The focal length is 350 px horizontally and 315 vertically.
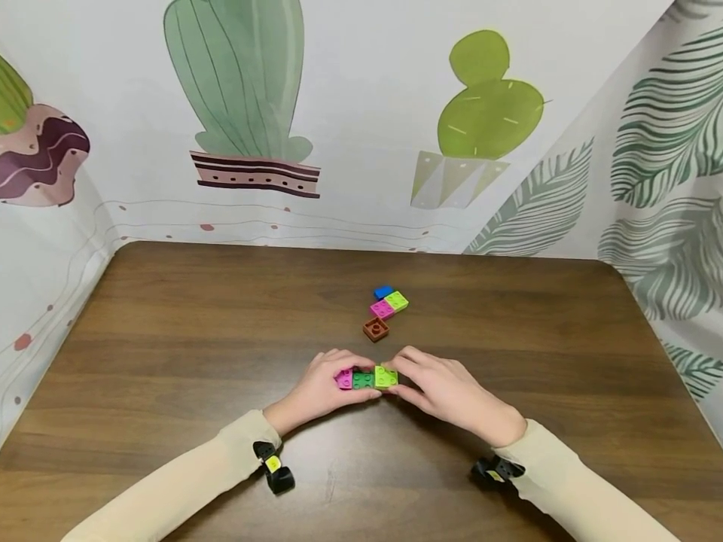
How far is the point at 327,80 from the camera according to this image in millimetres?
396

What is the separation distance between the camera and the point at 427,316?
64.2cm

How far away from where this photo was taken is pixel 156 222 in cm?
64.8

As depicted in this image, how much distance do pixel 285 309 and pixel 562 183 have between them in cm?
49.6

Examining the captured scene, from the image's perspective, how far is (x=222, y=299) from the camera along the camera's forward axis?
0.63m

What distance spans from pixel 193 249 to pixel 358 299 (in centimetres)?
35.5

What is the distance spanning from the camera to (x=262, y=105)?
42.9cm

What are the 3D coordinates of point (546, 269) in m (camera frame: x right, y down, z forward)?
(0.368, -0.002, 0.729)

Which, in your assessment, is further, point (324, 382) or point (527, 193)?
point (527, 193)

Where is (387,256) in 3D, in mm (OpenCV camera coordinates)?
(52, -33, 724)

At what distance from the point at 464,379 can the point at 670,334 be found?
42.7 cm

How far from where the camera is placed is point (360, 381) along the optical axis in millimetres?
533

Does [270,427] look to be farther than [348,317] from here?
No

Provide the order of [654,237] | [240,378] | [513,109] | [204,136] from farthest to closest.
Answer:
[654,237] > [240,378] > [204,136] > [513,109]

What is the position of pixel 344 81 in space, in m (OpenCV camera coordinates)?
(-0.019, -0.236, 0.397)

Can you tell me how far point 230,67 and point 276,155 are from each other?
0.13 m

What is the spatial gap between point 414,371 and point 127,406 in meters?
0.42

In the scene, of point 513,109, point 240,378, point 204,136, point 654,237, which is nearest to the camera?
point 513,109

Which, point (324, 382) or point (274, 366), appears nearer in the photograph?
point (324, 382)

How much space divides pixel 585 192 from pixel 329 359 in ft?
1.61

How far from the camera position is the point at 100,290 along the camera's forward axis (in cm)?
62.3

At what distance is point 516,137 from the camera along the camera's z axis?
1.519 feet

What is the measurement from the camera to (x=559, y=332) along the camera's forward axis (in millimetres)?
634
